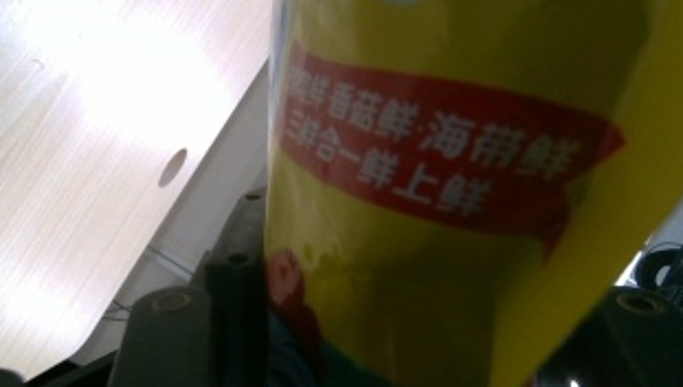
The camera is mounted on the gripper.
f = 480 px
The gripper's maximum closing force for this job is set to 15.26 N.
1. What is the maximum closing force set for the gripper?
15.26 N
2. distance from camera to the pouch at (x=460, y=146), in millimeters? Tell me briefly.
From the lens, the pouch at (x=460, y=146) is about 50 mm away.
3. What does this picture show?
A yellow package with a red banner of white Chinese writing is seen close up between dark gripper parts, with a pale wood-grain surface to the left.
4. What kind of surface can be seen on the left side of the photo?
It is a pale, light wood-grain tabletop.
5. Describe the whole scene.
A shiny yellow package with a red, ribbon-like banner and white Chinese characters fills much of the view. Dark gripper parts appear along the bottom on both sides of it. To the left is a brightly lit, light wood-grain tabletop with its edge running diagonally.
